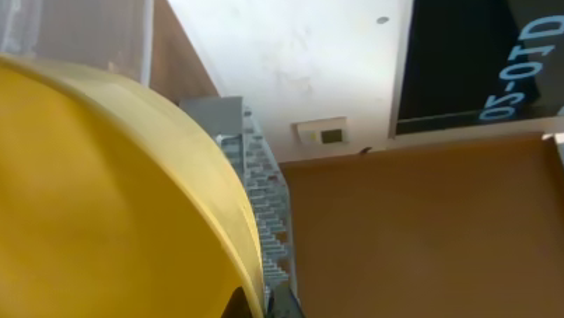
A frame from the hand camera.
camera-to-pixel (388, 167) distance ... 121.8 cm.
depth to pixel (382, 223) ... 115.0 cm.
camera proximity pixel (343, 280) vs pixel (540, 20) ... Pixel (540, 20).
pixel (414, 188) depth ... 118.3 cm.
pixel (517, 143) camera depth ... 119.5 cm.
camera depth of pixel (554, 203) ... 112.5 cm.
